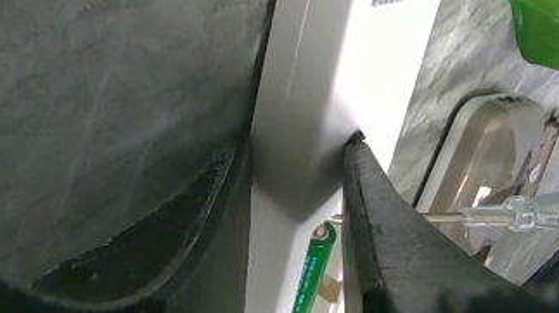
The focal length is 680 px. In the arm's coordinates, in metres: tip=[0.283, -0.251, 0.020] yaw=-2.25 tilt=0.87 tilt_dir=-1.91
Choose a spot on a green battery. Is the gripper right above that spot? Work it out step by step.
Green battery: pixel (312, 300)
Going straight down, the gripper lands at: (301, 153)
Offset right in the image ≈ -0.002 m
Offset up in the image ≈ -0.045 m
Image right, in the arm's axes = (cos(yaw), sin(yaw)) = (cos(-2.25), sin(-2.25)) = (-0.628, -0.778)
Image up, in the arm's axes = (-sin(yaw), cos(yaw)) = (0.778, -0.628)
Move = offset right × image right + offset up × image up = -0.002 × (-0.628, -0.778) + (-0.045) × (0.778, -0.628) = (-0.034, 0.030) m
New position = tip + move = (0.283, -0.251) + (-0.034, 0.030) = (0.249, -0.221) m
Length of the move = √((-0.034)² + 0.030²) = 0.045 m
Lined up (within 0.02 m)? 0.045 ≥ 0.02, so no
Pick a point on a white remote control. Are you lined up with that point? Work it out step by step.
White remote control: pixel (366, 19)
Going straight down, the gripper lands at: (301, 153)
Offset right in the image ≈ 0.009 m
Offset up in the image ≈ 0.034 m
Image right, in the arm's axes = (cos(yaw), sin(yaw)) = (cos(-2.25), sin(-2.25)) = (-0.628, -0.778)
Image up, in the arm's axes = (-sin(yaw), cos(yaw)) = (0.778, -0.628)
Move = offset right × image right + offset up × image up = 0.009 × (-0.628, -0.778) + 0.034 × (0.778, -0.628) = (0.021, -0.028) m
New position = tip + move = (0.283, -0.251) + (0.021, -0.028) = (0.304, -0.279) m
Length of the move = √(0.021² + (-0.028)²) = 0.035 m
Lined up (within 0.02 m)? 0.035 ≥ 0.02, so no
